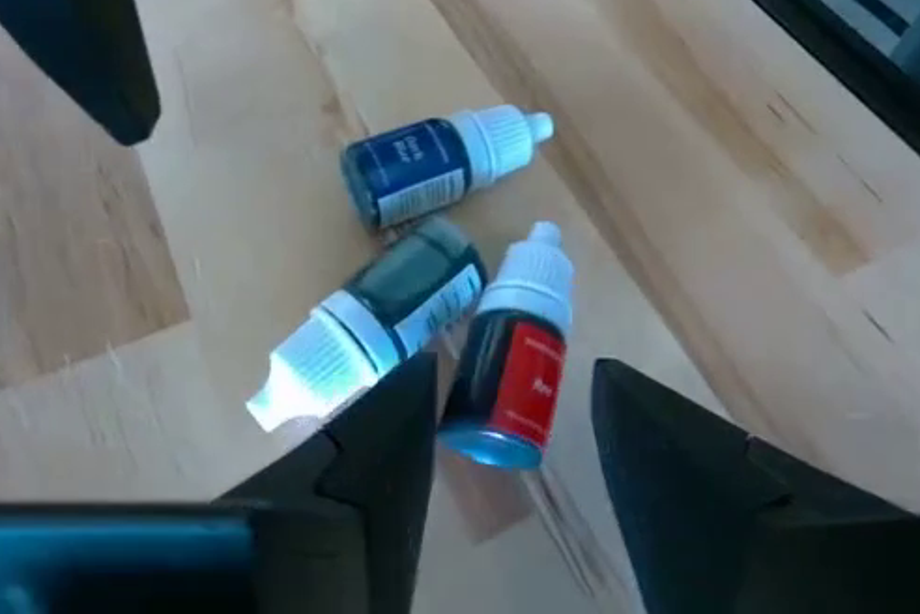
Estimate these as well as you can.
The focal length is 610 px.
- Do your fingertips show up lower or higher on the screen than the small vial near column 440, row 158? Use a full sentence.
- In the photo, the fingertips appear lower than the small vial near column 440, row 158.
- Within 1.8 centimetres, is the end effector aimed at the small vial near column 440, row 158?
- no
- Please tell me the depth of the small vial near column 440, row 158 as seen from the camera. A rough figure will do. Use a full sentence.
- From the look of it, the small vial near column 440, row 158 is 13 centimetres from the camera.
